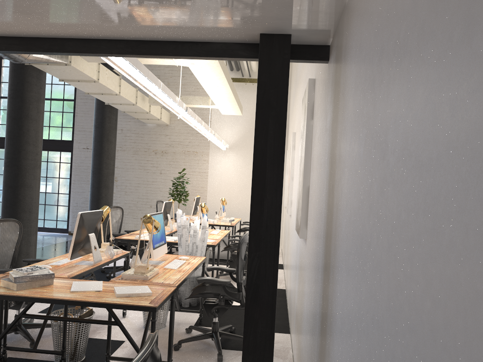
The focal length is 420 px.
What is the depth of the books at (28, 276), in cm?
294.7
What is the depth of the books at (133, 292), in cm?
290.2
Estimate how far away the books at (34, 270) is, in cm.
295.6
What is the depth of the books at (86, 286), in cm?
297.2
